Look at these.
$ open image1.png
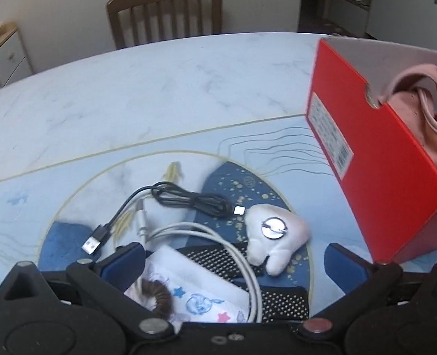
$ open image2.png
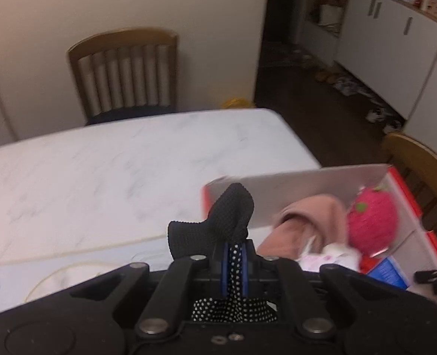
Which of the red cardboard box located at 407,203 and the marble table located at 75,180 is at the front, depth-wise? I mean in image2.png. red cardboard box
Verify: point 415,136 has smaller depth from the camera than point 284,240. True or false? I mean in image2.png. False
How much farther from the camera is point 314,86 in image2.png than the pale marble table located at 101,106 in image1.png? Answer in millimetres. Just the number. 1898
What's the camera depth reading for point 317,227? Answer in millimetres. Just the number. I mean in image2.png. 334
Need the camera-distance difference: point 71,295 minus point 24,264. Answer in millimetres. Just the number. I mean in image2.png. -272
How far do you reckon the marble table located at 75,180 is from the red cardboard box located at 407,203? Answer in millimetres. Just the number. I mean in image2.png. 542
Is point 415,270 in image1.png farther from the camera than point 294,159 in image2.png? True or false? False
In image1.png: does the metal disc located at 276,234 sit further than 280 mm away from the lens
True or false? False
